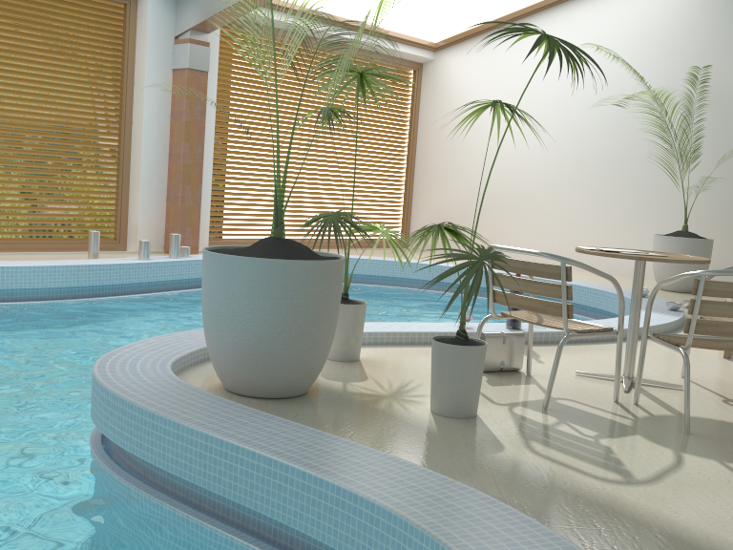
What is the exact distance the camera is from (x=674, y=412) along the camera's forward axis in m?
4.15

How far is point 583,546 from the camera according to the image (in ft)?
8.05

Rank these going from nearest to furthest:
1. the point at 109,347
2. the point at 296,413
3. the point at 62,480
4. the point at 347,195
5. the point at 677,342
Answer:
the point at 62,480
the point at 296,413
the point at 677,342
the point at 109,347
the point at 347,195

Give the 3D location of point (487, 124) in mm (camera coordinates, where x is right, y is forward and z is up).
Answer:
(1834, 12938, 2288)

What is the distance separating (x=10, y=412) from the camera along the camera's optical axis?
13.6 ft

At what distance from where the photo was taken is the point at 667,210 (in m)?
11.1

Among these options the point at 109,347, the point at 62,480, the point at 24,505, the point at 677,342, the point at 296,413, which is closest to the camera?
the point at 24,505

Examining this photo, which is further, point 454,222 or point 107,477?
point 454,222

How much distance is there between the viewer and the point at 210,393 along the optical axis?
11.5ft

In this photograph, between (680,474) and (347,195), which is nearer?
(680,474)

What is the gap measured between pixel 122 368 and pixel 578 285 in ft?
21.0

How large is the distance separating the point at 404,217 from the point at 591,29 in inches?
161

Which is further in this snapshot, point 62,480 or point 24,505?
point 62,480

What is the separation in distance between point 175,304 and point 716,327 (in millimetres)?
5331

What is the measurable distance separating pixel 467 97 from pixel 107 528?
1115 cm

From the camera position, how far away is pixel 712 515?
2793 mm

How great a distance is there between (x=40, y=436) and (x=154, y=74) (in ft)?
22.3

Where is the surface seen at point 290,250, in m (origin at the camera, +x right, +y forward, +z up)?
(-0.34, 3.78, 0.11)

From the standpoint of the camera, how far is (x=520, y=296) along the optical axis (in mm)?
4262

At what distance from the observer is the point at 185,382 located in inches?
144

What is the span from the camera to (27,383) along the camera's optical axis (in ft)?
15.5

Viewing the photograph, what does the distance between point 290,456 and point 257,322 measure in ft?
3.15

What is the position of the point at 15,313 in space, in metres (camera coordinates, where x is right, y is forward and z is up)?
(-2.87, 6.84, -0.32)
